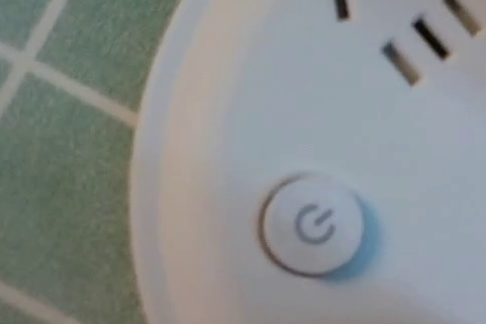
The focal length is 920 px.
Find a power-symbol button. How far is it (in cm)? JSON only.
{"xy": [312, 217], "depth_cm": 13.8}
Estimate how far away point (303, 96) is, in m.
0.141
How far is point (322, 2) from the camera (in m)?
0.143
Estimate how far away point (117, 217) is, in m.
0.167
